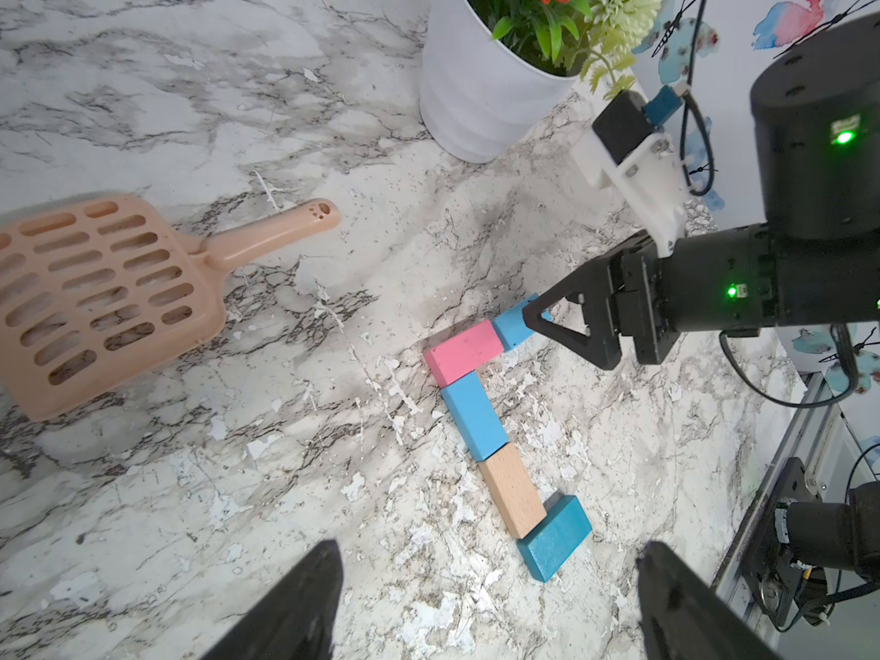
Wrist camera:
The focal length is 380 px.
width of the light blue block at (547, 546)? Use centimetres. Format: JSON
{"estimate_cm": 3.5}
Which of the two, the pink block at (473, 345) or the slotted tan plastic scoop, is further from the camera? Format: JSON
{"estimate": "pink block"}
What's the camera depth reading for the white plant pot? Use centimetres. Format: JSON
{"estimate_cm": 29.2}
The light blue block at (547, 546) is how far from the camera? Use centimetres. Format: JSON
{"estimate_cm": 28.3}
